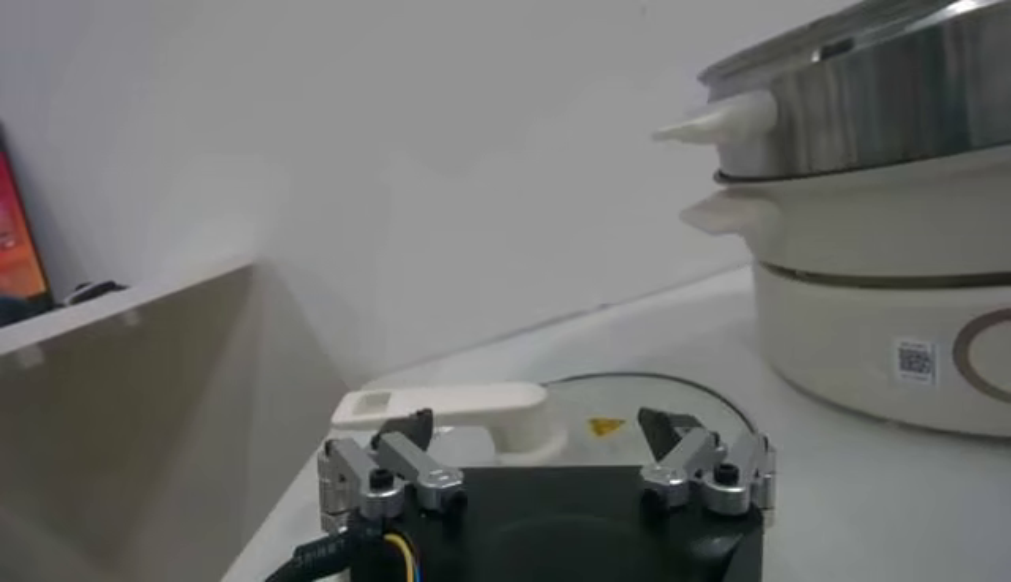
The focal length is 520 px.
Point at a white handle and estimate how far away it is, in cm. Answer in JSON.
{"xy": [738, 117], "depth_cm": 28.0}
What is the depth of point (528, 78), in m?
0.603
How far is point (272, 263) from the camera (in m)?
0.674
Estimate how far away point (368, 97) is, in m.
0.615
